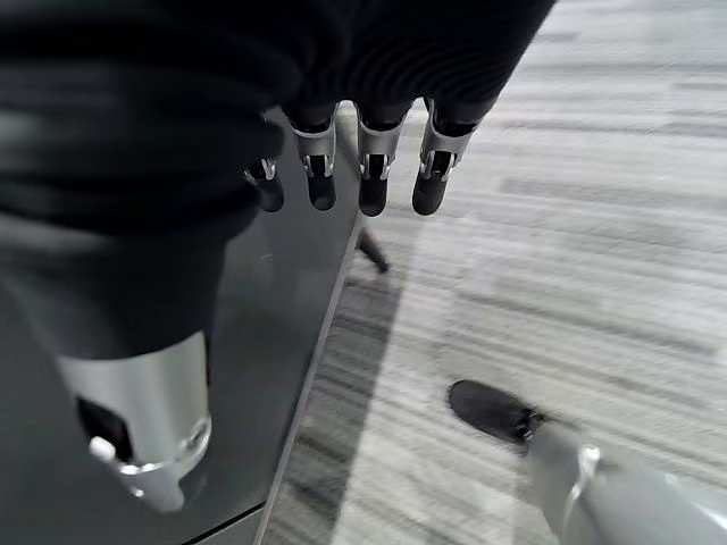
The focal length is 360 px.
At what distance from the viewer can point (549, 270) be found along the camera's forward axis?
55.6 cm

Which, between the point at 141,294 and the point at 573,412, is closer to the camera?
the point at 141,294

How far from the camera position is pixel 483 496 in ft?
1.650

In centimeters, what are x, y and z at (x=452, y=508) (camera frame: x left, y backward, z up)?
(-15.1, -51.1, -31.1)

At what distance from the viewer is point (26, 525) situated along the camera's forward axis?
0.602 ft

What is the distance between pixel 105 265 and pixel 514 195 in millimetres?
656

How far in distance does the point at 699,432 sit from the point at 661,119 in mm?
462

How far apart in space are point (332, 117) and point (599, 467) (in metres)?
0.325

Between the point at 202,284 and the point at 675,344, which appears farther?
the point at 675,344

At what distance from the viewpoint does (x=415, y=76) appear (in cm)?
7.2

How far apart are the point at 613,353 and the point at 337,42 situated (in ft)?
1.931

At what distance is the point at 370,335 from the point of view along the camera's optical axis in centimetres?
62.8

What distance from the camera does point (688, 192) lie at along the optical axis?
1.710 feet

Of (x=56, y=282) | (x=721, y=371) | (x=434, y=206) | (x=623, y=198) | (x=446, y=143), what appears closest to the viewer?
(x=56, y=282)

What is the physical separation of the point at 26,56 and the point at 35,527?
9.78 inches

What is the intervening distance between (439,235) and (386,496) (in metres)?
0.432

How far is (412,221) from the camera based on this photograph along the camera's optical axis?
66.1cm

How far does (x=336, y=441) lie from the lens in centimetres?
59.6

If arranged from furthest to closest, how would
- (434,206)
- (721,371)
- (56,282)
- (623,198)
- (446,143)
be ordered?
(623,198)
(721,371)
(434,206)
(446,143)
(56,282)

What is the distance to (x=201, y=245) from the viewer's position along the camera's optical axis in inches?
2.55

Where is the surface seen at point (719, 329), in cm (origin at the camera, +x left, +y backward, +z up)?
(-48.9, -46.5, -5.4)

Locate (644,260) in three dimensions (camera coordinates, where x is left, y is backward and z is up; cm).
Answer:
(-42.9, -51.7, 4.1)
